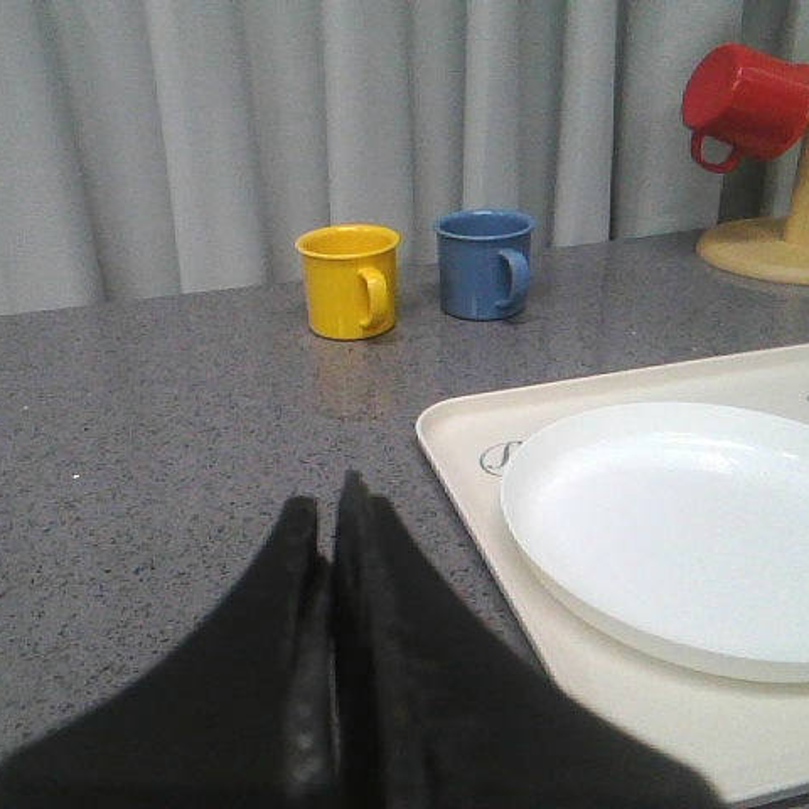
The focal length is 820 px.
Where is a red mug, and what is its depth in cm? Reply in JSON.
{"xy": [750, 100], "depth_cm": 61.5}
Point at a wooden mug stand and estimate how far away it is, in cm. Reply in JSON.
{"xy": [799, 248], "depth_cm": 70.1}
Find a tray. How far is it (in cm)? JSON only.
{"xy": [766, 742], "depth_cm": 28.1}
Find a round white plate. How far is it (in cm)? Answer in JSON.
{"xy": [708, 531], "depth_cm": 38.1}
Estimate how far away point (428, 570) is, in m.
0.096
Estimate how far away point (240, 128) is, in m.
0.689
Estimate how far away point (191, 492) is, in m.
0.444
